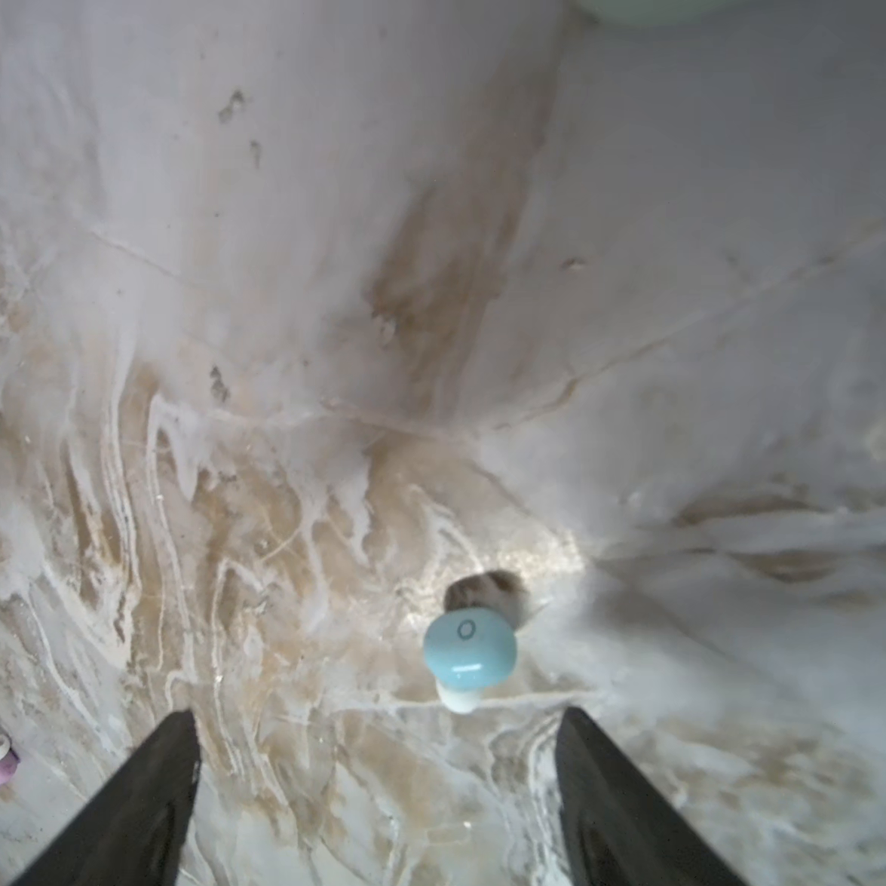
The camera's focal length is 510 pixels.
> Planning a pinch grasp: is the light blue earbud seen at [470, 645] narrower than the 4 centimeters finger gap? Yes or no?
Yes
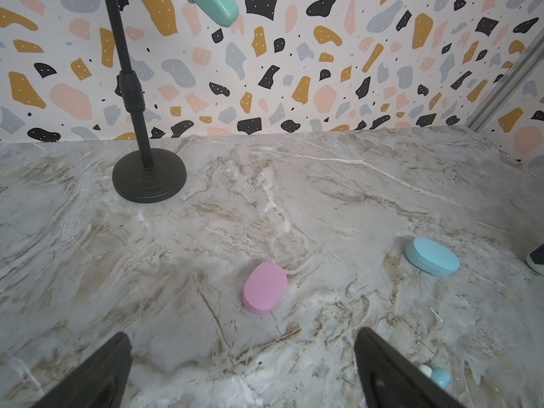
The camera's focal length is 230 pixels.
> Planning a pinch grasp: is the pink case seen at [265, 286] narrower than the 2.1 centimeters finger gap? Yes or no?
No
